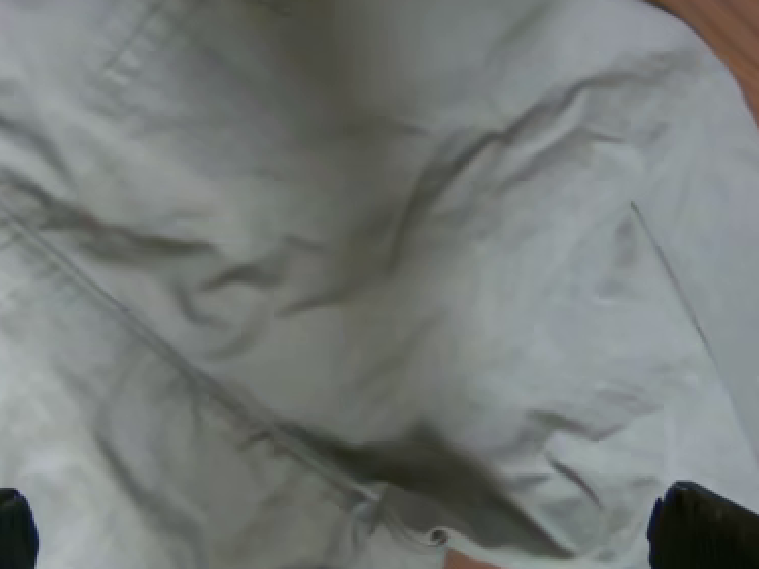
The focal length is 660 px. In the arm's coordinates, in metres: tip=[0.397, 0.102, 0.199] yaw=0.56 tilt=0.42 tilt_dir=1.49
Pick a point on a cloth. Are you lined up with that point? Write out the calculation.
Cloth: pixel (264, 234)
Spot straight below the gripper: (219, 303)
Gap right in the picture ~ 0.021 m
Gap up in the picture ~ 0.031 m
Picture right, in the arm's axes = (cos(yaw), sin(yaw)) = (cos(0.56), sin(0.56)) = (0.847, 0.531)
Picture up, in the arm's axes = (-sin(yaw), cos(yaw)) = (-0.531, 0.847)
Move = gap right * picture right + gap up * picture up = 0.021 * (0.847, 0.531) + 0.031 * (-0.531, 0.847) = (0.001, 0.037) m
Goal = tip + move = (0.397, 0.102) + (0.001, 0.037) = (0.398, 0.139) m
Distance to move = sqrt(0.001**2 + 0.037**2) = 0.037 m
Lined up (within 0.02 m)? 0.037 >= 0.02, so no
